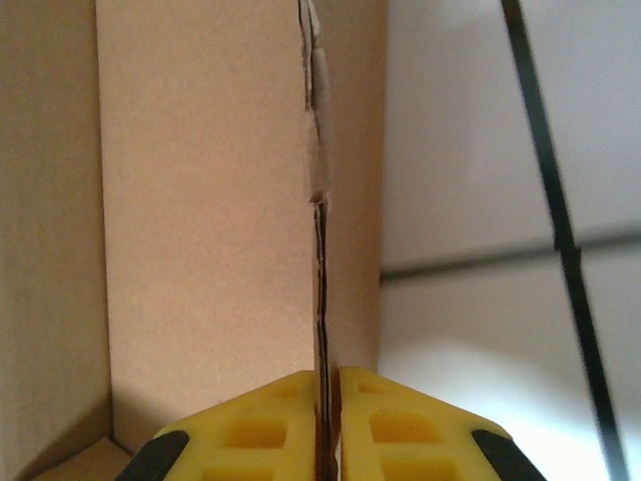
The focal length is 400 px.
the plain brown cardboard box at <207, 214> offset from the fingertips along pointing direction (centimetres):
7.8
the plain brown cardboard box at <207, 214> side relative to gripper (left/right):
left
